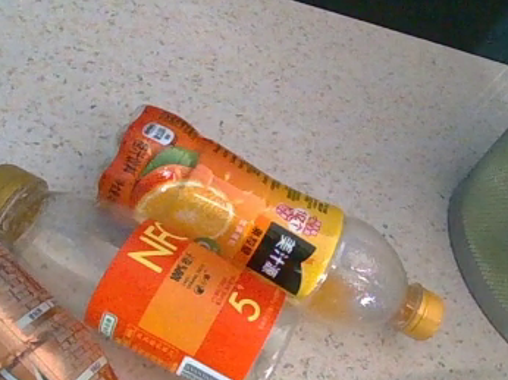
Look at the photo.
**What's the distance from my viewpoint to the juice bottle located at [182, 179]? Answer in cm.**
28.6 centimetres

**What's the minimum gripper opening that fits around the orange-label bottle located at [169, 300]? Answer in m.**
0.075 metres

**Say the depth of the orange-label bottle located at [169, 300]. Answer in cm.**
24.7 centimetres

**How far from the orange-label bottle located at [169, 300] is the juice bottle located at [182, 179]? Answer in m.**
0.067 metres

